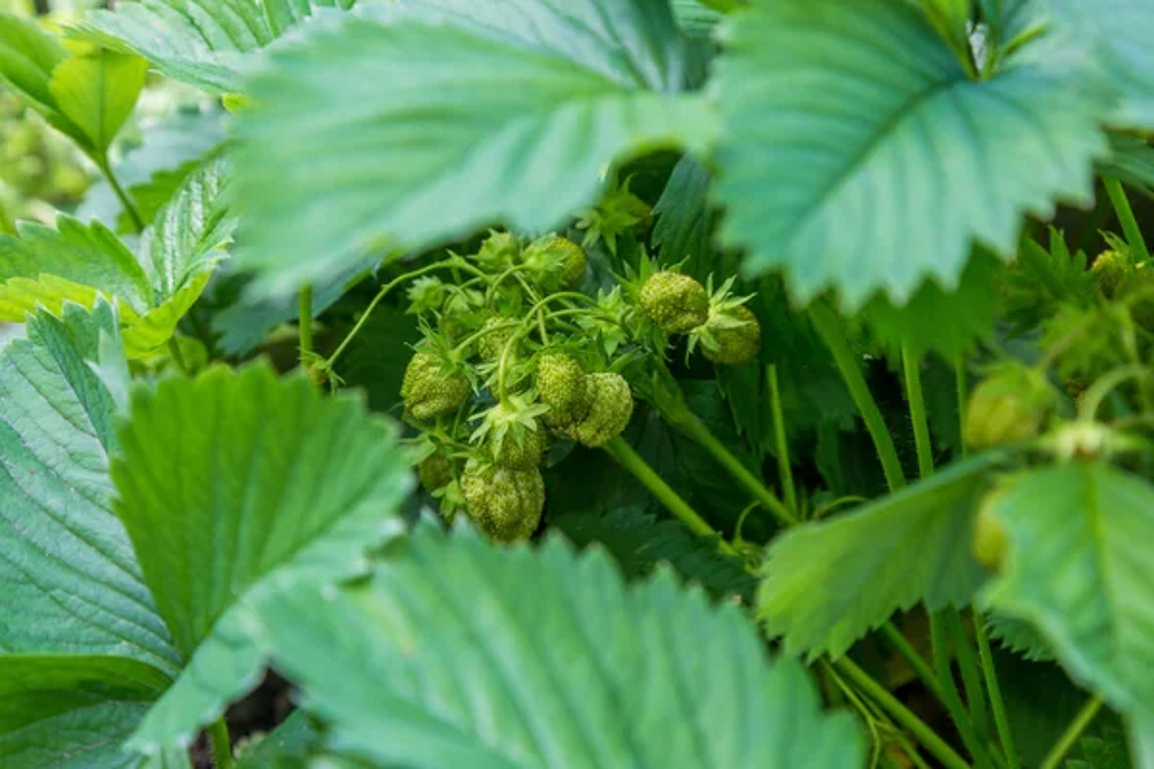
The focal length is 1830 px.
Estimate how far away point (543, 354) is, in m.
0.41
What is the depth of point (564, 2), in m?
0.35
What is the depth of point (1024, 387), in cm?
31.0
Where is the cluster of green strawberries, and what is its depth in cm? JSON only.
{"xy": [543, 364], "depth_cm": 41.2}
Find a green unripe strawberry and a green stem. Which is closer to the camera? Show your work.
Green unripe strawberry: pixel (1008, 406), depth ≈ 31.0 cm
Green stem: pixel (860, 393), depth ≈ 39.2 cm
Depths: 31.0 < 39.2
Closer: green unripe strawberry
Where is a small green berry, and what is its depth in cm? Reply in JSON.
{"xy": [502, 500], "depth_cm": 41.7}
